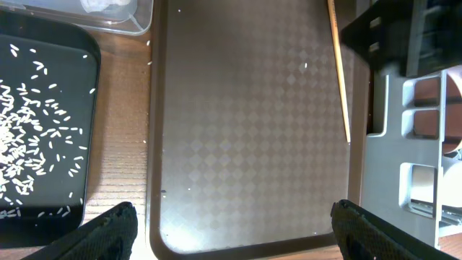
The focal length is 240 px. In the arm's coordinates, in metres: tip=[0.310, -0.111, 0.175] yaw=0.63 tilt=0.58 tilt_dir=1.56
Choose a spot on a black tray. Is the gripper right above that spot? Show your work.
Black tray: at (66, 48)
Going straight down, the gripper lands at: (173, 159)
Offset right in the image ≈ -0.103 m
Offset up in the image ≈ 0.112 m
Image right, in the arm's axes = (cos(yaw), sin(yaw)) = (cos(0.63), sin(0.63)) = (0.808, 0.589)
Image up, in the arm's axes = (-sin(yaw), cos(yaw)) = (-0.589, 0.808)
Move = offset right × image right + offset up × image up = -0.103 × (0.808, 0.589) + 0.112 × (-0.589, 0.808) = (-0.149, 0.030) m
Target = tip + move = (0.310, -0.111) + (-0.149, 0.030) = (0.161, -0.081) m
Length of the move = √((-0.149)² + 0.030²) = 0.152 m
Lined up (within 0.02 m)? 0.152 ≥ 0.02, so no
